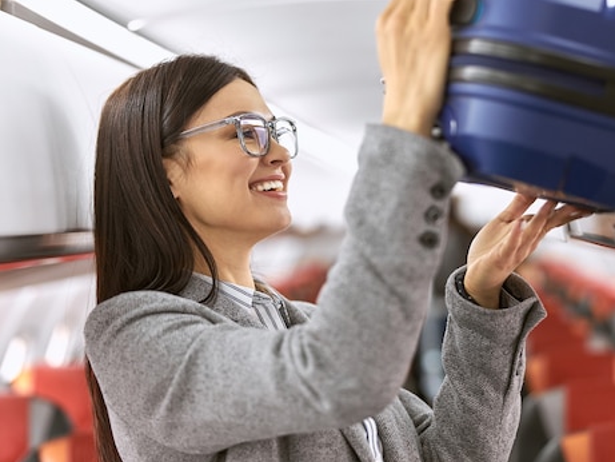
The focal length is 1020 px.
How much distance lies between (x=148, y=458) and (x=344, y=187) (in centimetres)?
719

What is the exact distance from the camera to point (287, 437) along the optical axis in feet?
5.14

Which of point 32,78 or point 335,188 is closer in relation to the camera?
point 32,78

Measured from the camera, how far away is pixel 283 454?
5.10ft

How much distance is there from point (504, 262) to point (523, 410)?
2.94 m

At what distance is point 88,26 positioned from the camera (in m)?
2.75

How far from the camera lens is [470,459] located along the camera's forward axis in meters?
1.76

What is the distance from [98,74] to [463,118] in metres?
1.84

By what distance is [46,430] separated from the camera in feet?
13.7

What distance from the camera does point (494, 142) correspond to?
1.20m

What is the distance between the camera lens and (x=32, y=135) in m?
2.53

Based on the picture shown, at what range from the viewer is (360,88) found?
4.96 m

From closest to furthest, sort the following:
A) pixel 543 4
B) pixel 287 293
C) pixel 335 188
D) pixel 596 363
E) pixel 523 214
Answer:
1. pixel 543 4
2. pixel 523 214
3. pixel 596 363
4. pixel 335 188
5. pixel 287 293

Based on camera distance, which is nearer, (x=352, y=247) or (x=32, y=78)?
(x=352, y=247)

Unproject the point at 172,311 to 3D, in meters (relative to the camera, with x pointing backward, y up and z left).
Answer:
(-1.51, -0.12, 0.20)

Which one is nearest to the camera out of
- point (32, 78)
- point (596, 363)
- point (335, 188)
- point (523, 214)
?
point (523, 214)

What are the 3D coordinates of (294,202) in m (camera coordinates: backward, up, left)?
(-7.54, 0.21, 0.10)

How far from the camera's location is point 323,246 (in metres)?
14.0

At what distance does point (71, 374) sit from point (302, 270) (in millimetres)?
8759

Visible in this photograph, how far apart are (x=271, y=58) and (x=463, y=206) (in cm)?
294

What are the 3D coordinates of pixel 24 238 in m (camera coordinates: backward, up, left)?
(-2.55, -0.02, 0.70)

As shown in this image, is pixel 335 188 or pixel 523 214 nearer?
pixel 523 214

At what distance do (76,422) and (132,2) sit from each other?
281cm
